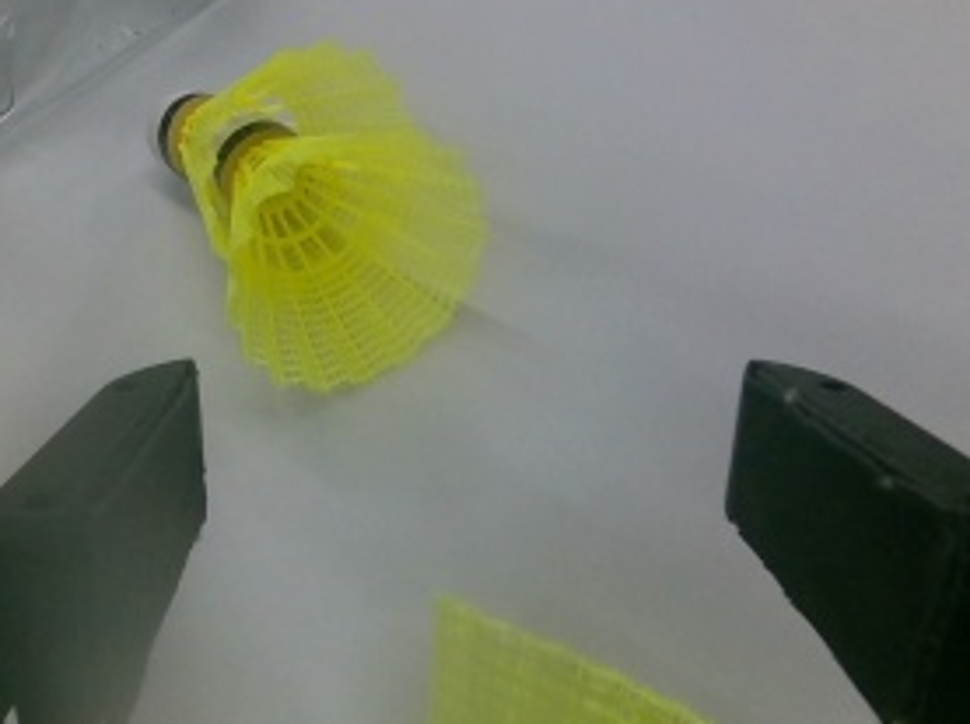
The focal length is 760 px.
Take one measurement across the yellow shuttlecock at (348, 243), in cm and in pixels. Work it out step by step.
Actual span ≈ 7.8 cm
Opposite edges: (267, 64), (402, 360)
Apparent span = √((402 − 267)² + (360 − 64)²) = 325 px
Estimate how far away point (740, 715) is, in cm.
14.0
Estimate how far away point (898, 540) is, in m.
0.07
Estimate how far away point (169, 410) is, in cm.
8.9
